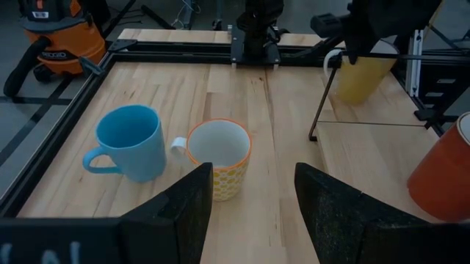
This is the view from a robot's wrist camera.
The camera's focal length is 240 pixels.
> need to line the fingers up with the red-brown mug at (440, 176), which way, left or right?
Going by the photo, right.
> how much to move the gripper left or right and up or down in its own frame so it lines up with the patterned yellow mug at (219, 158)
The gripper should go 1.4 in left and 3.7 in down.
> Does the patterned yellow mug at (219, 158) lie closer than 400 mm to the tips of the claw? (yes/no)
yes
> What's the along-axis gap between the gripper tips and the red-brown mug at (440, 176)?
It's 6.4 in.
